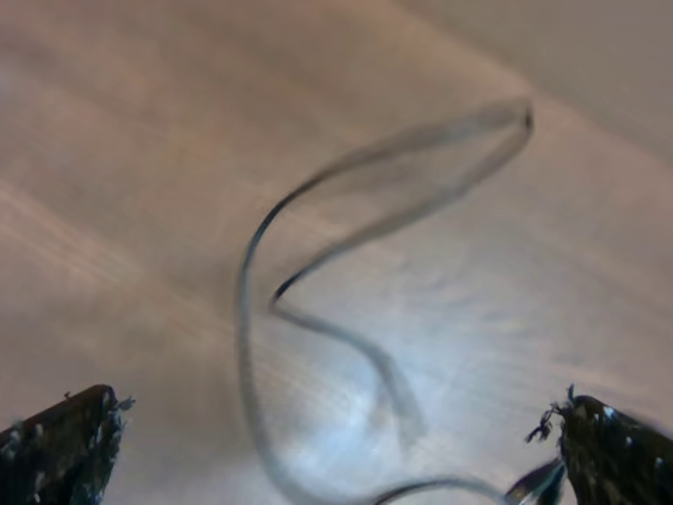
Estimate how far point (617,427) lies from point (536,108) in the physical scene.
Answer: 470 mm
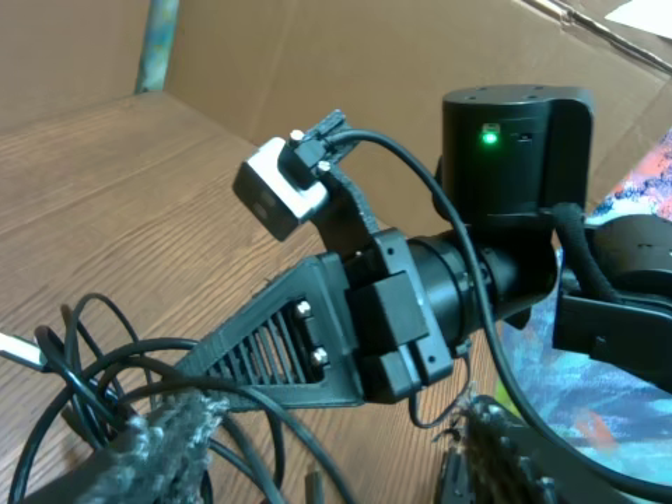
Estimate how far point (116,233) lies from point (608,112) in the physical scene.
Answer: 724 mm
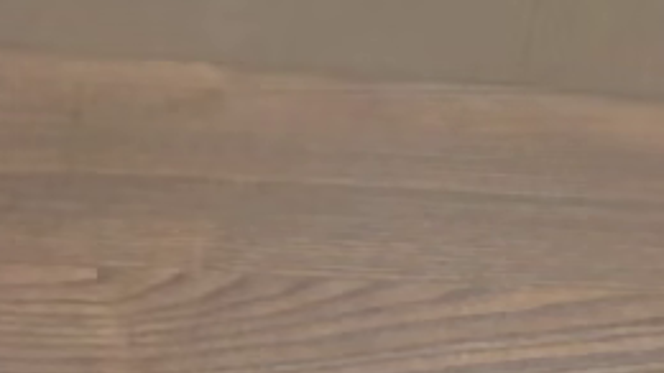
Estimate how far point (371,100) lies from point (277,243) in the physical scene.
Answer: 185 mm
